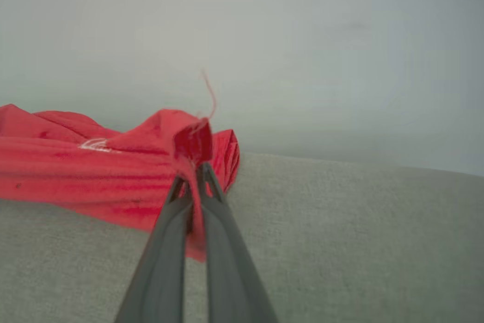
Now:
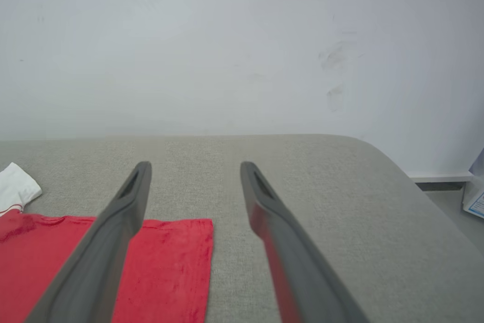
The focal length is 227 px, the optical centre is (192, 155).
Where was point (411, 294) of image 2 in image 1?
out of view
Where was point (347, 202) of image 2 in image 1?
out of view
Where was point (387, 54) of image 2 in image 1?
out of view
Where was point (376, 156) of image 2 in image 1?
out of view
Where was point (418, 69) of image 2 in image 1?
out of view
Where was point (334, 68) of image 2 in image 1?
out of view
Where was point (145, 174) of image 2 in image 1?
moved
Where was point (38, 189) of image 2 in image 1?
out of view
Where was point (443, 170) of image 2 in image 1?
out of view
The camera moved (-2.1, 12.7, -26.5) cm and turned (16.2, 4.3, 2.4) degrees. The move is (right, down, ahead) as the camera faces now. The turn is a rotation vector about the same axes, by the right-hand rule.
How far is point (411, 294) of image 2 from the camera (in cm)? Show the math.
Match in image 1: out of view, so can't triangulate
Estimated depth ≈ 20.7 cm
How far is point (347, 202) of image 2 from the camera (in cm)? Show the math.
Match in image 1: out of view, so can't triangulate
Estimated depth ≈ 30.4 cm
